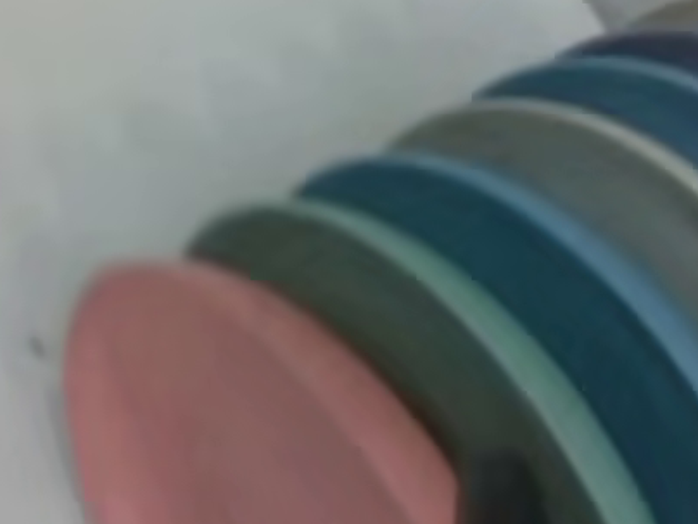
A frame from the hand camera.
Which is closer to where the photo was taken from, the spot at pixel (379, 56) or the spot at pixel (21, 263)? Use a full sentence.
Comparing how far the spot at pixel (379, 56) and the spot at pixel (21, 263) are from the camera, the nearer is the spot at pixel (21, 263).

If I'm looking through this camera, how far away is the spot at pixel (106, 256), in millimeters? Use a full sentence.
The distance between the lens and the spot at pixel (106, 256) is 404 millimetres.

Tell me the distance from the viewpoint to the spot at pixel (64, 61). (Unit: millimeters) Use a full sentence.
The z-distance from the camera to the spot at pixel (64, 61) is 422 millimetres.

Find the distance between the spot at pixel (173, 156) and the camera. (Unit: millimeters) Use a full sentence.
The spot at pixel (173, 156) sits 428 millimetres from the camera.

